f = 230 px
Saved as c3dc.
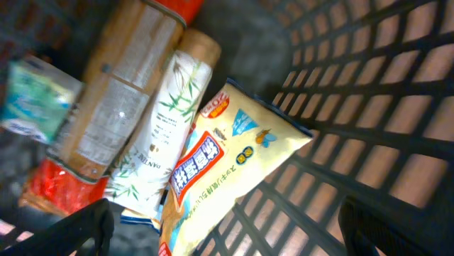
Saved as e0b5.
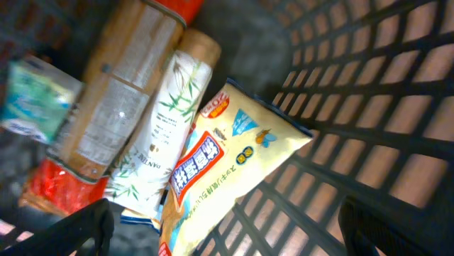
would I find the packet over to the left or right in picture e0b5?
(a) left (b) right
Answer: (a)
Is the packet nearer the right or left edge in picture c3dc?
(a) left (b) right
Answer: (a)
